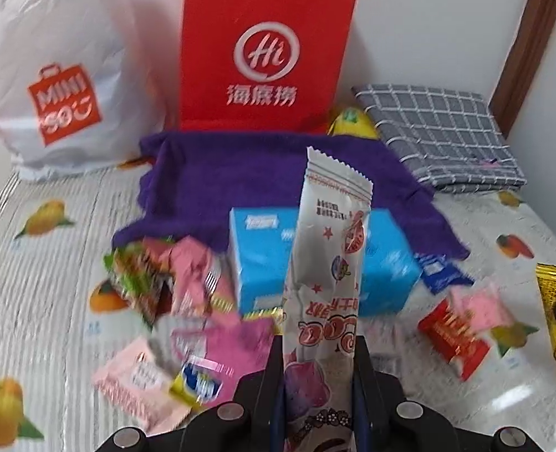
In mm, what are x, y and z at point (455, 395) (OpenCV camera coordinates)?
(147, 142, 233)

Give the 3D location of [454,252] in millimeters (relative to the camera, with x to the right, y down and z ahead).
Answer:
(212, 29, 371)

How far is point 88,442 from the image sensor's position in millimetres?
178

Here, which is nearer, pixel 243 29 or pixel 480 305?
pixel 480 305

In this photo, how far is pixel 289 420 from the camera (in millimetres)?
83

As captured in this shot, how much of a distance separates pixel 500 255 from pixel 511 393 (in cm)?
21.5

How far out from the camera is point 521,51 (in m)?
0.555

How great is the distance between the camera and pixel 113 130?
400mm

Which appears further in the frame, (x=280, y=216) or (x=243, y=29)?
(x=243, y=29)

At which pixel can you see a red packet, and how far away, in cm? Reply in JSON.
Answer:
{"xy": [455, 337], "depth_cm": 26.0}

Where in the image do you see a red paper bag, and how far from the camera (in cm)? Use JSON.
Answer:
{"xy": [268, 46], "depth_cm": 41.0}

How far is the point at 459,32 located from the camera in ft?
1.792

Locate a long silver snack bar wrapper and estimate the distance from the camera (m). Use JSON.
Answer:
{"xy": [326, 274], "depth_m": 0.085}

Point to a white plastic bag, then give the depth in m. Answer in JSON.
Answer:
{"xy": [56, 62], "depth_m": 0.310}

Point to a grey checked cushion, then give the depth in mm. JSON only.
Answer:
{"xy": [439, 135], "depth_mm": 562}

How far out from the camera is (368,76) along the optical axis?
0.587m

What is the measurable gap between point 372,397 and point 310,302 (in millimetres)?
29

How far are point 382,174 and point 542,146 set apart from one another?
463mm

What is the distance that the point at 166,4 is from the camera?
0.424 meters

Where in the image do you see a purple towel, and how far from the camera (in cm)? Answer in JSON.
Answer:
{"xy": [268, 174], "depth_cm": 45.8}

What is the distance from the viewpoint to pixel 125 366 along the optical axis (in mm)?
223

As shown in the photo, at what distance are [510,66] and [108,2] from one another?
793 mm

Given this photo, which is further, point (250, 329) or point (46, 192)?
point (46, 192)
